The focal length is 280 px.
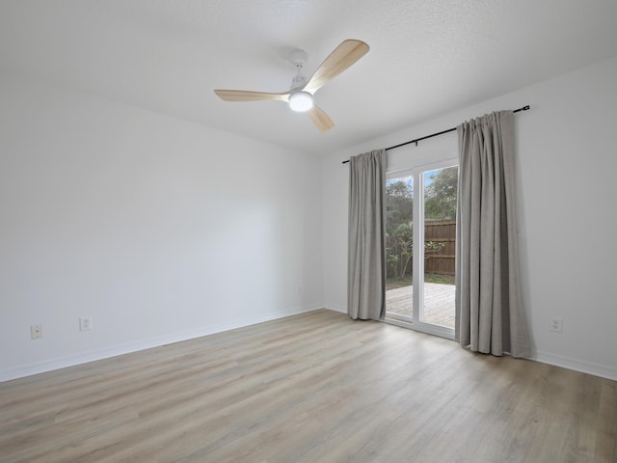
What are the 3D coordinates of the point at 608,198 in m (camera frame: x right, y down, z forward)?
(2.47, -0.27, 2.30)

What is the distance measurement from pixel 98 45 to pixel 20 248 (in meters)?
1.83

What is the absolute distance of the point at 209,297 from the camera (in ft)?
11.6

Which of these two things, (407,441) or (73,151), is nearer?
(407,441)

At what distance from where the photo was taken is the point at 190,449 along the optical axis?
1552 millimetres

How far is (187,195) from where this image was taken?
3.38 m

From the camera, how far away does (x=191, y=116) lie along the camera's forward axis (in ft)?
10.7

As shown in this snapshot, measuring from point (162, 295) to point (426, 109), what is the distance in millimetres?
3656

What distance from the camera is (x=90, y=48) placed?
2121 millimetres

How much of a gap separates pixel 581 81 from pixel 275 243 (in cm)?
372

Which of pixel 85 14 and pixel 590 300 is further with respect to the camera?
pixel 590 300

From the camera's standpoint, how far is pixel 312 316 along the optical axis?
4254 mm

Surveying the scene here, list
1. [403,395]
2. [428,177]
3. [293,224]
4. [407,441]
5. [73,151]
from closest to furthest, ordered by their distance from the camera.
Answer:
[407,441] → [403,395] → [73,151] → [428,177] → [293,224]

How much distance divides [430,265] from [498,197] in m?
1.14

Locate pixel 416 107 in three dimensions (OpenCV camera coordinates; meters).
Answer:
(1.20, -1.37, 3.10)

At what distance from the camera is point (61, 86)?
8.59 feet

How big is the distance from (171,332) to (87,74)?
2670 millimetres

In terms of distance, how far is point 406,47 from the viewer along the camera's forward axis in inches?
83.3

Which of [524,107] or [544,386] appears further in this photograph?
[524,107]

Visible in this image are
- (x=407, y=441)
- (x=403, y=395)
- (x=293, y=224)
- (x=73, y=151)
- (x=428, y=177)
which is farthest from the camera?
(x=293, y=224)

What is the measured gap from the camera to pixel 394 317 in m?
3.90

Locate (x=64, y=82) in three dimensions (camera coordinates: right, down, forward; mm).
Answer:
(-2238, -1364, 2557)

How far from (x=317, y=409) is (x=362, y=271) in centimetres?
236
